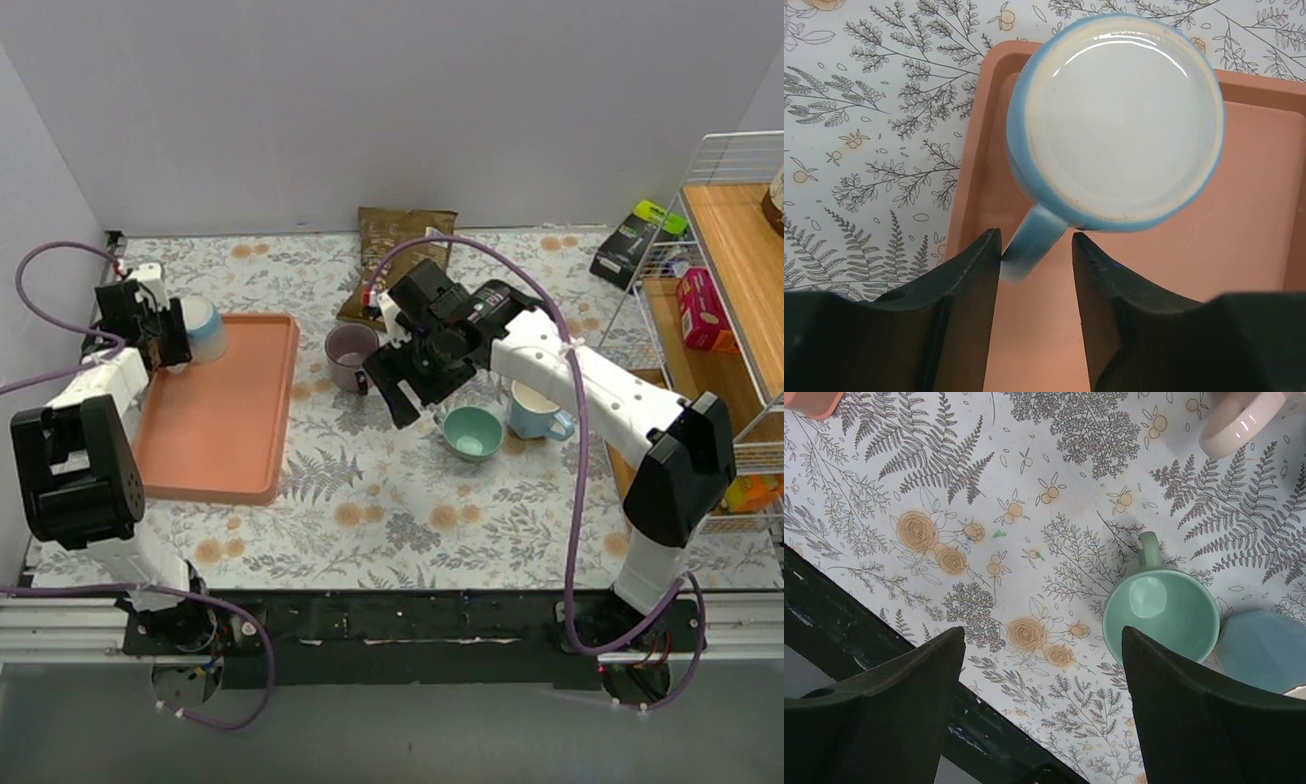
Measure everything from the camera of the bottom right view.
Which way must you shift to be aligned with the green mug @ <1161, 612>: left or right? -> right
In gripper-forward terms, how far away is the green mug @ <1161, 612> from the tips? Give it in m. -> 0.097
